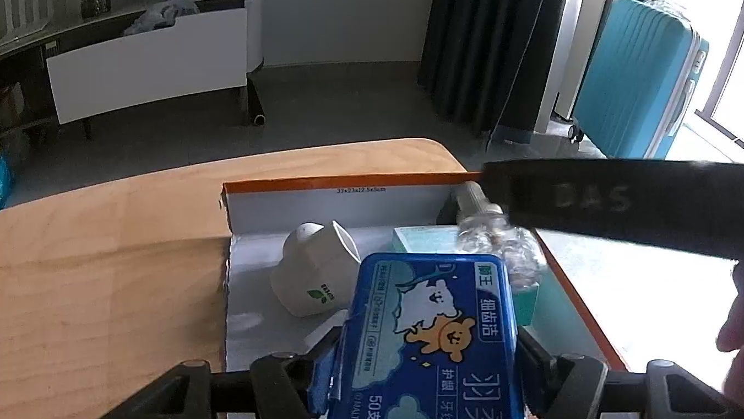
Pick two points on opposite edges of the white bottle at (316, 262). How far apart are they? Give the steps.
Real span: about 6.1 cm
Endpoints: (303, 316), (327, 222)
Span in the image = sqrt((327 - 303)^2 + (316 - 222)^2) = 97 px
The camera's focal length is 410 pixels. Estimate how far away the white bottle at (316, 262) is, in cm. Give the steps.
Distance from the camera = focal length * real span / span in the image = 410 * 6.1 / 97 = 25.8 cm
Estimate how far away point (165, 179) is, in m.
0.338
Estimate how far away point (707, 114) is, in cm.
210.3
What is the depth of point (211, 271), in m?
0.269
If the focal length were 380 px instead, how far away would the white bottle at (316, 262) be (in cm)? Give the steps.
Distance from the camera = focal length * real span / span in the image = 380 * 6.1 / 97 = 23.9 cm
